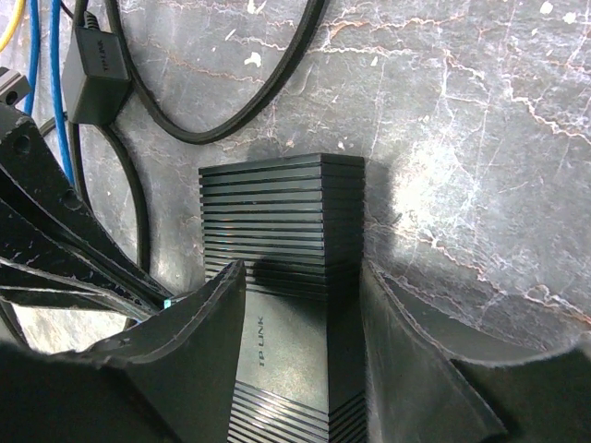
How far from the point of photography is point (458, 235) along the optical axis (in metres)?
0.131

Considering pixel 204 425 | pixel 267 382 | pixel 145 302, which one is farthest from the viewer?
pixel 145 302

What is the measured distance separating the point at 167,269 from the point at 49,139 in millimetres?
194

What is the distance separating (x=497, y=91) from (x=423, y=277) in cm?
6.5

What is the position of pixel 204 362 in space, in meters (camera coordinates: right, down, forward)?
(-0.020, 0.031, 0.088)

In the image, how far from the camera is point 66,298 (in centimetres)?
20.7

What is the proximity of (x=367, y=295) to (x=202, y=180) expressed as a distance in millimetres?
86

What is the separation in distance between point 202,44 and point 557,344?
20.3 cm

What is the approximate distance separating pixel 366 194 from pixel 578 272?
7.2 cm

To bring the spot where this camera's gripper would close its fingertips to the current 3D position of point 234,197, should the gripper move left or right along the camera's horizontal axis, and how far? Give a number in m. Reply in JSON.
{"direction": "left", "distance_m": 0.027}

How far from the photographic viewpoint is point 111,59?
0.243 meters

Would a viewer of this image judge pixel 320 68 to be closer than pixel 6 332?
Yes

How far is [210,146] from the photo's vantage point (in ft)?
0.686

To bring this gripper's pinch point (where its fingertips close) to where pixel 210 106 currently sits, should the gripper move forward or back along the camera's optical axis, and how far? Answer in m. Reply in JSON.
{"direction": "forward", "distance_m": 0.058}

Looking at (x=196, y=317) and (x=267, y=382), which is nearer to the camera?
(x=196, y=317)

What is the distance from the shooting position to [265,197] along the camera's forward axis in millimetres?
148

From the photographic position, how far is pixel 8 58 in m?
0.395

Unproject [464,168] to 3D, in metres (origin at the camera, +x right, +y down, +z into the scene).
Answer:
(0.055, -0.017, 0.128)

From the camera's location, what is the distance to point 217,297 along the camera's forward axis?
105 millimetres

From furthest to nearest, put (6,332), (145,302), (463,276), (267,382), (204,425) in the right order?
(6,332)
(145,302)
(267,382)
(463,276)
(204,425)

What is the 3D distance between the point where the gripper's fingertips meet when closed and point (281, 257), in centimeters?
1.0

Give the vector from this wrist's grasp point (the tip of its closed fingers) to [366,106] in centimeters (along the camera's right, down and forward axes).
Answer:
(2.4, -6.1, 0.1)

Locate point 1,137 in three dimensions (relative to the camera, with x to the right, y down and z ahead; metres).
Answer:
(-0.104, -0.030, 0.143)

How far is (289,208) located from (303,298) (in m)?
0.032

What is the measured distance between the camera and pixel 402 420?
0.084m

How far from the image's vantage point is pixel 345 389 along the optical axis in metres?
0.143
